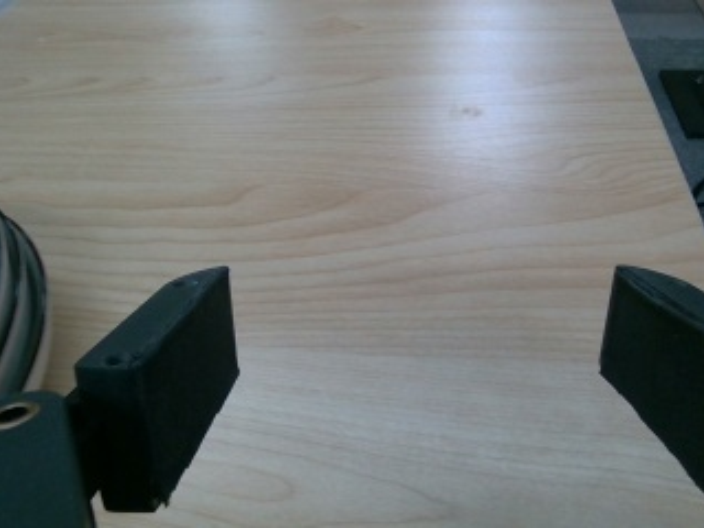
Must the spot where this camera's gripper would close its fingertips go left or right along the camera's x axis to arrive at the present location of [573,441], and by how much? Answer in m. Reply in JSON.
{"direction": "right", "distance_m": 0.054}

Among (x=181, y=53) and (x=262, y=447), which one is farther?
(x=181, y=53)

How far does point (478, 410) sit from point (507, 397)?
0.43 inches

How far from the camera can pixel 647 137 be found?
224mm

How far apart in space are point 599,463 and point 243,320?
0.133 meters

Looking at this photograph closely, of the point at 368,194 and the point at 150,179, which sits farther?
the point at 150,179

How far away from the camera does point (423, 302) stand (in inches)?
7.23

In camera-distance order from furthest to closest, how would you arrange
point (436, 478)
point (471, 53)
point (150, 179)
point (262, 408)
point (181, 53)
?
point (181, 53), point (471, 53), point (150, 179), point (262, 408), point (436, 478)

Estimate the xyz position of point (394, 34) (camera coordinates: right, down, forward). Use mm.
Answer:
(28, -150, 310)

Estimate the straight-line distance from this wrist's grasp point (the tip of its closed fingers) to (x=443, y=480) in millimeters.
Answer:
69

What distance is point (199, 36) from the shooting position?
1.108 feet

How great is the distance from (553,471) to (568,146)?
155 millimetres

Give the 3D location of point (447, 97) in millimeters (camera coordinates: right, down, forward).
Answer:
(53, -92, 262)

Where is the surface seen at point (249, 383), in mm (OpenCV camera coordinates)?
(-36, 42, 172)

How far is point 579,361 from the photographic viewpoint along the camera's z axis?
0.529ft

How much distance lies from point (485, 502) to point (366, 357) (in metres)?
0.060

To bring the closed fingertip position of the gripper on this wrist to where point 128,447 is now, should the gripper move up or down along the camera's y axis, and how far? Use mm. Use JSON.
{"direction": "down", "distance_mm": 19}

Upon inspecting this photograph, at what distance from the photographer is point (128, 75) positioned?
12.34 inches

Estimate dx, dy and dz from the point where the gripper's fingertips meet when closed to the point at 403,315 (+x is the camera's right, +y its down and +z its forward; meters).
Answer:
(0.004, 0.013, 0.070)

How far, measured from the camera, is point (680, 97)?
1271mm

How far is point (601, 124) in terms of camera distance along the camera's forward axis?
23.4 centimetres

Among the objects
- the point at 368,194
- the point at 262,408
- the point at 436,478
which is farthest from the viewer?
the point at 368,194

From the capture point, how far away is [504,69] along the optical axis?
273 millimetres

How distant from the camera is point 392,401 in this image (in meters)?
0.161

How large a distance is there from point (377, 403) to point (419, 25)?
0.258 m

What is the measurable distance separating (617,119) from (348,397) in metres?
0.194

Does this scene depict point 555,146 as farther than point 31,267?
Yes
